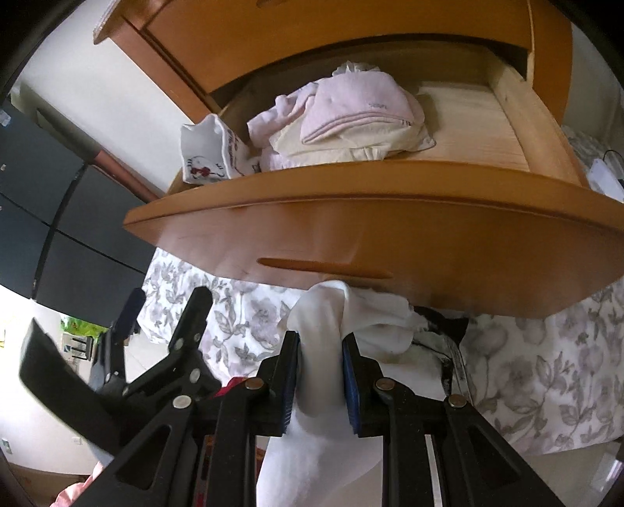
Where in the image can you see the open drawer?
<351, 218>
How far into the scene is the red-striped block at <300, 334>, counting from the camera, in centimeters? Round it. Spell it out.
not in view
